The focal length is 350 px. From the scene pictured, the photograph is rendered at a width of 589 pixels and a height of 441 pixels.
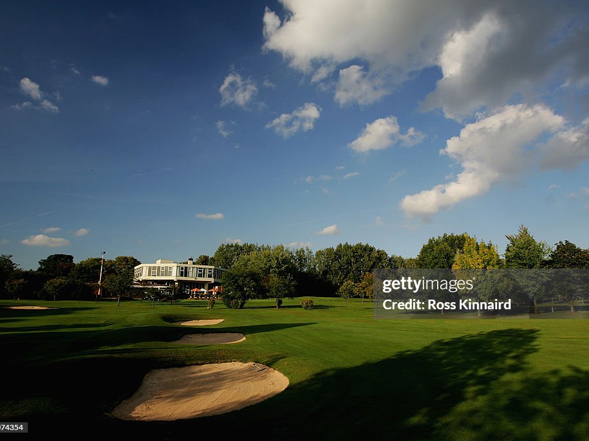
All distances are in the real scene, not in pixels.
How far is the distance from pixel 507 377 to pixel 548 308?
53.8 meters

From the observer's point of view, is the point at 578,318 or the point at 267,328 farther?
the point at 578,318

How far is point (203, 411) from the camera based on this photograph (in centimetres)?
1280

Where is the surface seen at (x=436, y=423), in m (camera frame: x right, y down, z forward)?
(4.29, 6.17, 10.36)

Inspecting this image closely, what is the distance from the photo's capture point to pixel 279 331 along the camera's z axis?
95.3 ft

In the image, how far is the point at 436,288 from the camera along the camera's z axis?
60688mm

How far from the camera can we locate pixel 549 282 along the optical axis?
162ft

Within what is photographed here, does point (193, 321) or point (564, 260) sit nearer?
point (193, 321)

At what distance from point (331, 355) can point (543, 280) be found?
147 ft

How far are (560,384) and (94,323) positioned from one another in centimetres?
3342

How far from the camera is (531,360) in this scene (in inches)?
706

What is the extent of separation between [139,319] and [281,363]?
20046 mm

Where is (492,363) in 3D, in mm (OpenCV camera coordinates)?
(10269, 7431, 17568)

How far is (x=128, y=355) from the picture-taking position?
17.7 meters

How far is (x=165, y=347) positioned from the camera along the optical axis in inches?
809

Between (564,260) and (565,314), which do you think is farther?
(564,260)

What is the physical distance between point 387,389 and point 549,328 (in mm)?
26458

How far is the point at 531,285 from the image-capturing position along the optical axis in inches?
1899

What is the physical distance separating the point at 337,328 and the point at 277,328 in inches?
218

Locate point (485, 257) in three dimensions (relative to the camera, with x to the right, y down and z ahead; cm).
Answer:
(3138, 621, 5593)

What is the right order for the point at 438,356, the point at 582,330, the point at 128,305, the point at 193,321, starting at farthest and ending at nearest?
the point at 128,305
the point at 193,321
the point at 582,330
the point at 438,356

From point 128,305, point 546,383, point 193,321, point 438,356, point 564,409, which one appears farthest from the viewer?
point 128,305

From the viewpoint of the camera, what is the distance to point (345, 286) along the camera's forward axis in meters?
64.0
